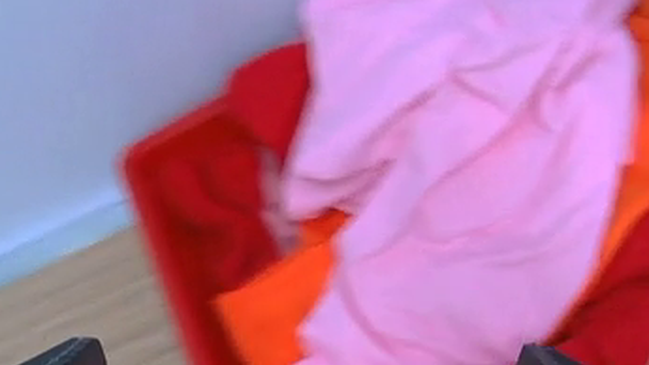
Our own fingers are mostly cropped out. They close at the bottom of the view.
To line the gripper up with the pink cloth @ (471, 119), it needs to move 9.2cm right.
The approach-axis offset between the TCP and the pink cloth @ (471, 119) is 26.2cm.
